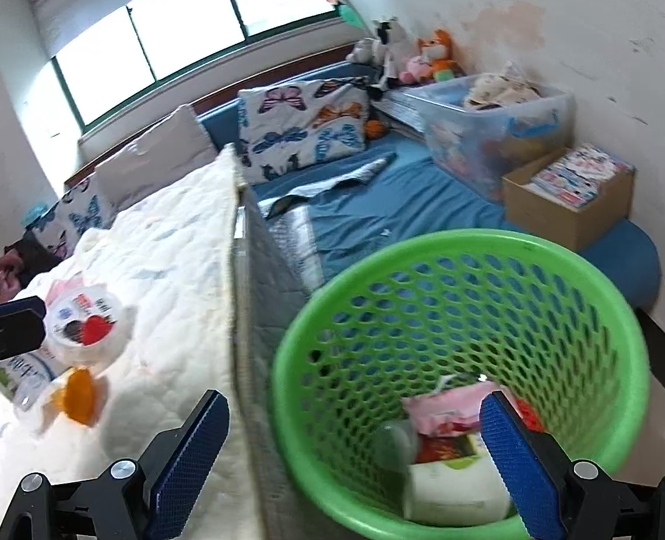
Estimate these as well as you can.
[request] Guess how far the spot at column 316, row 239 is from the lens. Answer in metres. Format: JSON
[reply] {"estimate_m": 0.947}
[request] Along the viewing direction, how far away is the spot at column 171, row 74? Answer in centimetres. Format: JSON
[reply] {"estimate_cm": 205.9}
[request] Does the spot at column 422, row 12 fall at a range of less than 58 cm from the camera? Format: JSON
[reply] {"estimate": false}
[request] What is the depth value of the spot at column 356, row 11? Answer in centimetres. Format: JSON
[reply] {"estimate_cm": 157.6}
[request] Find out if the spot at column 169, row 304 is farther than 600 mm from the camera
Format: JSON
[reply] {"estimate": false}
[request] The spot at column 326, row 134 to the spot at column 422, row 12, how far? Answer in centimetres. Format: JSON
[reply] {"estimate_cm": 68.5}
